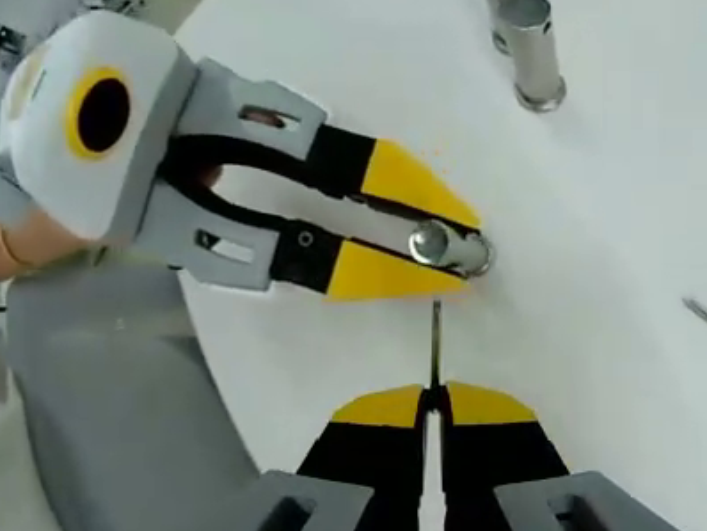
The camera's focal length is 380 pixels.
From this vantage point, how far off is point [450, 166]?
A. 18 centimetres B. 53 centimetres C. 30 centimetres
A.
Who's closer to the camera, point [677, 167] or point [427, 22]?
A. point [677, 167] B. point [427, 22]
A.
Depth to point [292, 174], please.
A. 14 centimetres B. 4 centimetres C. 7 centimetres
A.
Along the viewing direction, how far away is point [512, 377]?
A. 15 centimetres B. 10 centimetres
A.
